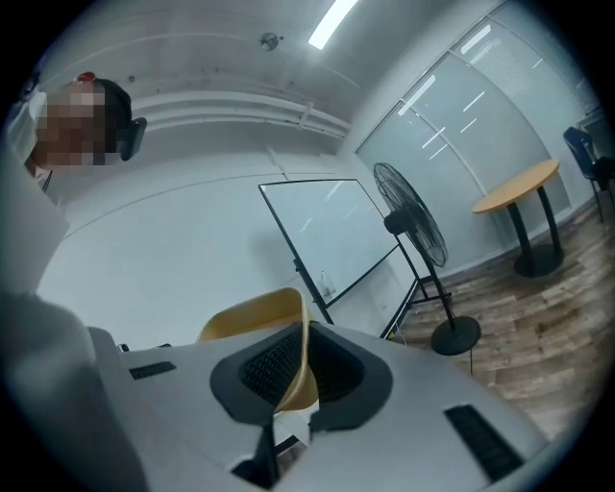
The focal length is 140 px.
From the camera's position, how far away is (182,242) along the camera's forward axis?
0.824m

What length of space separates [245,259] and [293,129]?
259.9cm

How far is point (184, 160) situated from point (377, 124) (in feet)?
8.461

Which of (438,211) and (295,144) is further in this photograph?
(295,144)

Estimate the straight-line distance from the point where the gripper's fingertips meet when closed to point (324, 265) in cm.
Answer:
79.6

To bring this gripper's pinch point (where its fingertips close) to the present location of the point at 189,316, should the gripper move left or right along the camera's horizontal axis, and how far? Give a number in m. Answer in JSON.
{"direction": "left", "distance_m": 0.713}

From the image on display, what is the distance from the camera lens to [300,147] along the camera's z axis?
200.5 cm

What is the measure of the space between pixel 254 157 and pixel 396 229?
65.20 inches

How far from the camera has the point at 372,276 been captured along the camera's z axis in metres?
1.497

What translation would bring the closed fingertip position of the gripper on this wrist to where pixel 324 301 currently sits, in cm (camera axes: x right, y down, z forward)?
(9.6, 25.4, 68.7)

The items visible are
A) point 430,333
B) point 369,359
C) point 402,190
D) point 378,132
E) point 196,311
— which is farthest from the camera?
point 378,132

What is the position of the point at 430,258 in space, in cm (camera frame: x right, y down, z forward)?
(83.2, 7.4, 82.3)

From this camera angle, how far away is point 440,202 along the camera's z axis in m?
1.509

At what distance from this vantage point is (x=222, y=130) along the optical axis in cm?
146.6

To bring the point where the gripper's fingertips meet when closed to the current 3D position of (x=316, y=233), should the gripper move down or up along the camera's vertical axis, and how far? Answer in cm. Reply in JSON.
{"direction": "up", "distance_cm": 15.0}

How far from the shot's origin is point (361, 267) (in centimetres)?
103.9

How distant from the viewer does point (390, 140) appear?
1684mm

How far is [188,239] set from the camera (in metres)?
0.854

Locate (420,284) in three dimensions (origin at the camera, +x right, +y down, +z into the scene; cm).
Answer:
(128.6, 43.4, 140.1)

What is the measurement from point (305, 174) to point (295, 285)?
137.5 cm

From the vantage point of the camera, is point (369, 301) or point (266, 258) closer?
point (266, 258)

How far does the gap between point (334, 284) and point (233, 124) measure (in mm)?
2517

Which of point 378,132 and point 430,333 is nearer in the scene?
point 430,333

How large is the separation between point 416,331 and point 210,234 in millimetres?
2026

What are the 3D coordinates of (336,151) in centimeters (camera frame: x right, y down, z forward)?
(51.8, -176.4, 235.6)

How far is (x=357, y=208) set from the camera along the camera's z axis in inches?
53.32

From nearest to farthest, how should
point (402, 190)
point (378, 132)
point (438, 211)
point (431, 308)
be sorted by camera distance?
point (402, 190)
point (431, 308)
point (438, 211)
point (378, 132)
